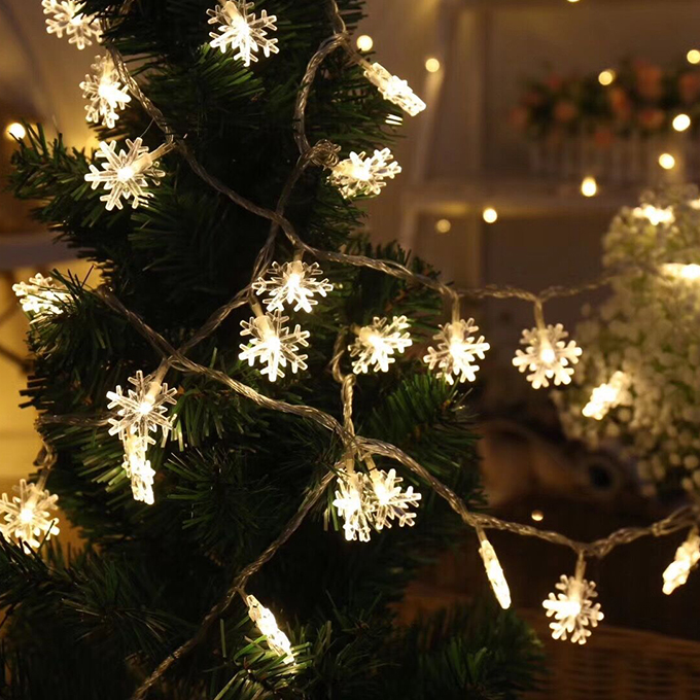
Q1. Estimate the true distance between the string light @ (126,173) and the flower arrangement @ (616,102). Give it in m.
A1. 1.31

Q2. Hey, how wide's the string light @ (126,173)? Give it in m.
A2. 0.04

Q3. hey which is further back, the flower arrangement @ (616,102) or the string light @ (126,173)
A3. flower arrangement

